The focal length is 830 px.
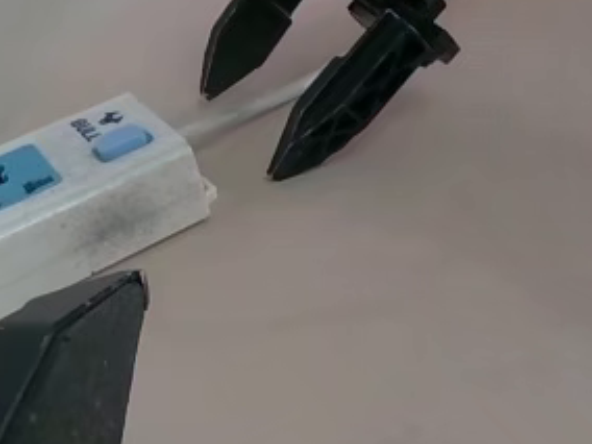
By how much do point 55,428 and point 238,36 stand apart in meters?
0.313

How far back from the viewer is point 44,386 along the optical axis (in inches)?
2.86

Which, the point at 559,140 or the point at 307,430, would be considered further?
the point at 559,140

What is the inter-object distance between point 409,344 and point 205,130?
0.163 meters

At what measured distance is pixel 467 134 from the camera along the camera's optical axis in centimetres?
33.9

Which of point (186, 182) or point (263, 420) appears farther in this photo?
point (186, 182)

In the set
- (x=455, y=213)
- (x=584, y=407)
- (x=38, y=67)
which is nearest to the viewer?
(x=584, y=407)

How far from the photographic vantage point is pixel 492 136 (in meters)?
0.335

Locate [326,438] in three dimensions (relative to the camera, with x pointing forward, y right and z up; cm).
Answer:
(23.0, 0.9, -6.1)

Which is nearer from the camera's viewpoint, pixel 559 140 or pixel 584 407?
pixel 584 407

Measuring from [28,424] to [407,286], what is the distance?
8.39 inches

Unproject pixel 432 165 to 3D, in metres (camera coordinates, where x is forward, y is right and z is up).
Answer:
(0.325, 0.055, 0.022)

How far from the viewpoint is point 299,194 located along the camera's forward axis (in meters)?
0.324

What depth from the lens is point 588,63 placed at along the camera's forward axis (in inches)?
14.56

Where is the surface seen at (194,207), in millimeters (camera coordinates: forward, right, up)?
(320, -39, 6)

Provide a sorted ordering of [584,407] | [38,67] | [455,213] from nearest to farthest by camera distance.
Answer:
[584,407]
[455,213]
[38,67]

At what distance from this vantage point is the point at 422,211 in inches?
11.95

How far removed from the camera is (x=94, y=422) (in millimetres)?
84

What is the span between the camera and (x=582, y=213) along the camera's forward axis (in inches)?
11.33

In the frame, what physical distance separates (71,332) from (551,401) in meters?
0.178

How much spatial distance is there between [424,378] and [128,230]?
0.128 m

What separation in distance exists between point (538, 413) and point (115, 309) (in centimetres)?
16.4

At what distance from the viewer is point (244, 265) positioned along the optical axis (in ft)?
0.973
